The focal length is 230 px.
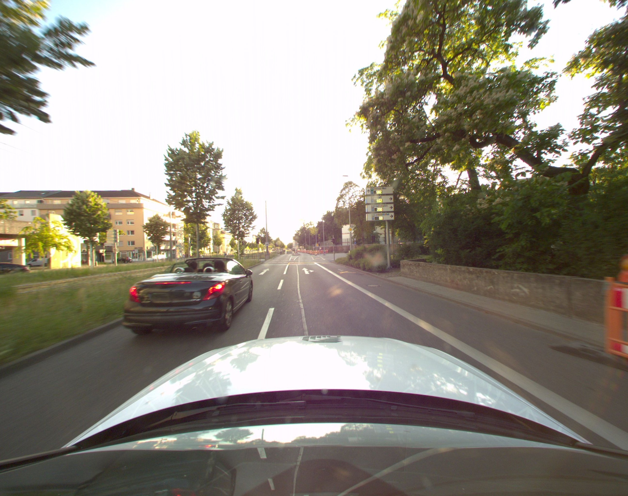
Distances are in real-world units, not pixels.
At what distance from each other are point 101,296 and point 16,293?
2.12m

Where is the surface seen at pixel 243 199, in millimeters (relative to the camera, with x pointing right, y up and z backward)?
(-6904, 4226, -21586)

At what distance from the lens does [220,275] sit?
176 inches

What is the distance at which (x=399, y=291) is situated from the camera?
823 cm

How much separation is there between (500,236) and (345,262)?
1446 cm

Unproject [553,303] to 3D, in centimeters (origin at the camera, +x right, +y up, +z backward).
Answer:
(490, -116, -488)

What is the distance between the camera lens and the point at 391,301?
6679mm

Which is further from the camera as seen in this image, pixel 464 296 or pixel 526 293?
pixel 464 296

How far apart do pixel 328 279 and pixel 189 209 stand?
26.5ft

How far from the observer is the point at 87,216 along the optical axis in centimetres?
2047

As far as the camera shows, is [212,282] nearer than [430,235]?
Yes

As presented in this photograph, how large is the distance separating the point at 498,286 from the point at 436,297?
1.57 m

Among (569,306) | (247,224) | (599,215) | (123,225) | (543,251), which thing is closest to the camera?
(569,306)

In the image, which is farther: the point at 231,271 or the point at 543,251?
the point at 543,251

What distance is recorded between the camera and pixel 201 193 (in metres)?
12.3

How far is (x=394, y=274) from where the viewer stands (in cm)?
1279

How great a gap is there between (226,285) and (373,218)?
12.6 m

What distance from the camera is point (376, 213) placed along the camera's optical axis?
15.4 m

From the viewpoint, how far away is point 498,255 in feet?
27.1

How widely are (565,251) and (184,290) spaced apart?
884 cm

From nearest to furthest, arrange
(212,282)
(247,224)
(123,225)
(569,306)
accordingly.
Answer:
(212,282) < (569,306) < (247,224) < (123,225)

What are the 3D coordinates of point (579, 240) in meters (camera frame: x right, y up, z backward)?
(6.42, 0.15, -5.77)

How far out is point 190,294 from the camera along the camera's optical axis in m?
3.86
